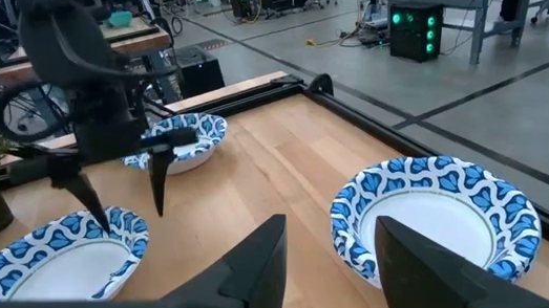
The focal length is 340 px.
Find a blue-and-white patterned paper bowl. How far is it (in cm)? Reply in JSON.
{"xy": [443, 196], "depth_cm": 38.6}
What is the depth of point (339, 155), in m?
0.54
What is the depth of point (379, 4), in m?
4.51
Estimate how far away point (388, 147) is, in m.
0.54
